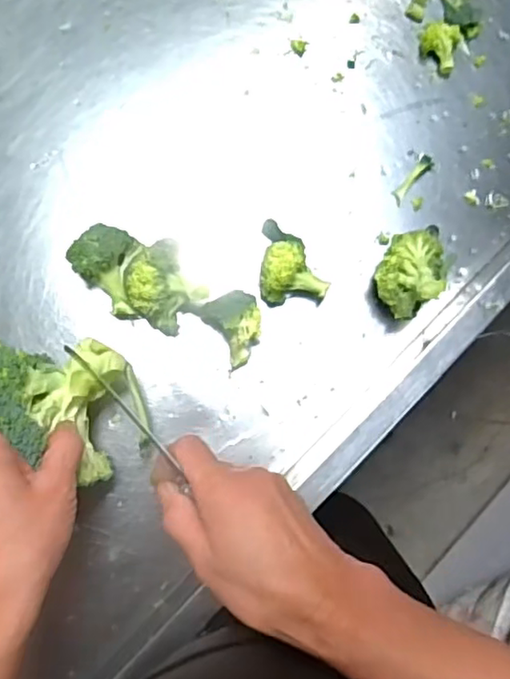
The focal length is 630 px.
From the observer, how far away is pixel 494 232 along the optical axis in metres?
0.509

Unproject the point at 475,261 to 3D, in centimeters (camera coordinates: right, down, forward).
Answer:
(17.7, -6.3, 50.3)

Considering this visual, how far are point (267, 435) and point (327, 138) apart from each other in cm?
23.8

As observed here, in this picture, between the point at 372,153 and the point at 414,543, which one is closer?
the point at 372,153

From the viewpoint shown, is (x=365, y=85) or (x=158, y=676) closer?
(x=158, y=676)

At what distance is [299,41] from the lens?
498 millimetres

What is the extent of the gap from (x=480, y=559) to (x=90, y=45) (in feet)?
3.482

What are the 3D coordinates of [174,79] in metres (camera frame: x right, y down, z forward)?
(-0.064, -0.206, 0.499)

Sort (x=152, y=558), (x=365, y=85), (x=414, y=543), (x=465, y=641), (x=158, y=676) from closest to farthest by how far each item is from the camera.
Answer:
(x=465, y=641) → (x=158, y=676) → (x=152, y=558) → (x=365, y=85) → (x=414, y=543)

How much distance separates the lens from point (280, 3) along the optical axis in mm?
508

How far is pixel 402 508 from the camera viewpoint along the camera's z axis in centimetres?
125.8

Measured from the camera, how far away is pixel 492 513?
4.028ft

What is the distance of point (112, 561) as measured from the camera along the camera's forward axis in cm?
45.3

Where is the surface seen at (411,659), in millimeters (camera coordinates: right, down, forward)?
(76, 156, 304)

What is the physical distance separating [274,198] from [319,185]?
0.038 meters

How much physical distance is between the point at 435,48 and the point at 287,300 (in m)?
0.233

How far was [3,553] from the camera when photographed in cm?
31.7

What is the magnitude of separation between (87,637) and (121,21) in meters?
0.470

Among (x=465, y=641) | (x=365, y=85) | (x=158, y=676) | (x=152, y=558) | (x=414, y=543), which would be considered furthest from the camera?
(x=414, y=543)

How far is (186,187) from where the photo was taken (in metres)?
0.485

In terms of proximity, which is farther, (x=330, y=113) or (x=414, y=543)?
(x=414, y=543)

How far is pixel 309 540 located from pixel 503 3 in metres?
0.465

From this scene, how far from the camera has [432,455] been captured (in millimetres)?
1282
